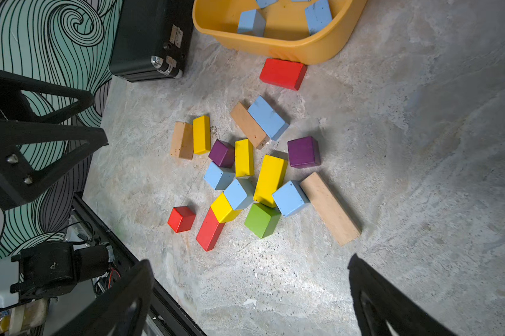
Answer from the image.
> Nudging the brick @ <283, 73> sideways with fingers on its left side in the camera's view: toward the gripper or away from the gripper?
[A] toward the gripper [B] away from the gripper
[B]
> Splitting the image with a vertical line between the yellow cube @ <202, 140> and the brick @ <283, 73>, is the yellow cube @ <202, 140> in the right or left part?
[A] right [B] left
[B]
